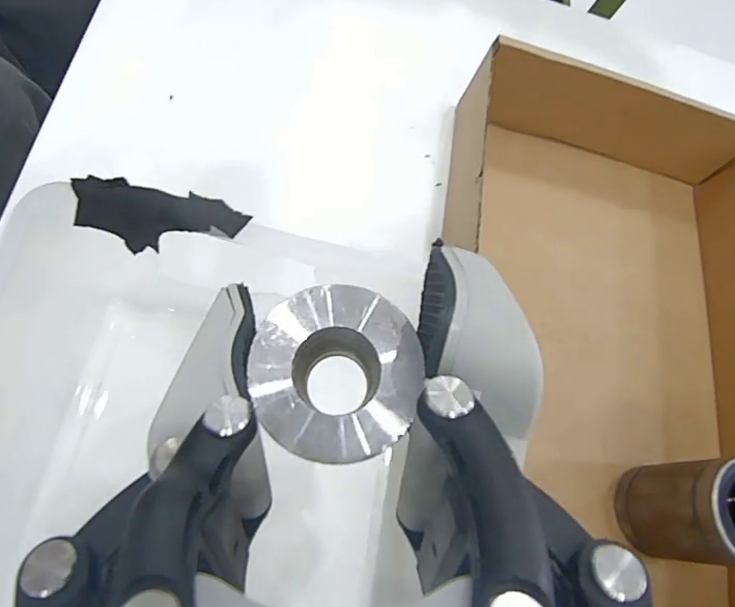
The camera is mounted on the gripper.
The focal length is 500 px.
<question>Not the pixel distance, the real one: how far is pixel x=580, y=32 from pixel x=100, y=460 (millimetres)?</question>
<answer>Roughly 490 millimetres.</answer>
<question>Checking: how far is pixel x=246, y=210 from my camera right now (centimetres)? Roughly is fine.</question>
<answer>Roughly 31 centimetres.</answer>
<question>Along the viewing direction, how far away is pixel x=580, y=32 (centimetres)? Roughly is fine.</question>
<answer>Roughly 43 centimetres.</answer>
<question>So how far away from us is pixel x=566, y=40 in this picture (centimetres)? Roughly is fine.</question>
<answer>Roughly 42 centimetres.</answer>
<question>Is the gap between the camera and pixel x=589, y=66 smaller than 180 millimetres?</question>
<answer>Nope.</answer>
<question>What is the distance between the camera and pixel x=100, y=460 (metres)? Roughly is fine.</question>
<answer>Roughly 0.24 metres.</answer>
